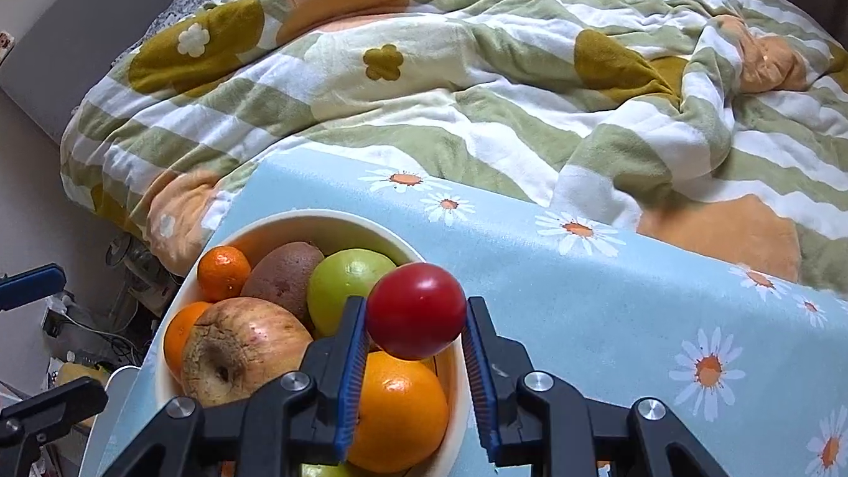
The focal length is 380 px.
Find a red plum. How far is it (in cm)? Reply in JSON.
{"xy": [415, 310], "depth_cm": 10.1}
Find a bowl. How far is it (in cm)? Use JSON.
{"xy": [455, 424], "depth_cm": 15.0}
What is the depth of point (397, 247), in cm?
19.9
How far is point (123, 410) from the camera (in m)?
0.201
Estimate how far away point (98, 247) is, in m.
0.914
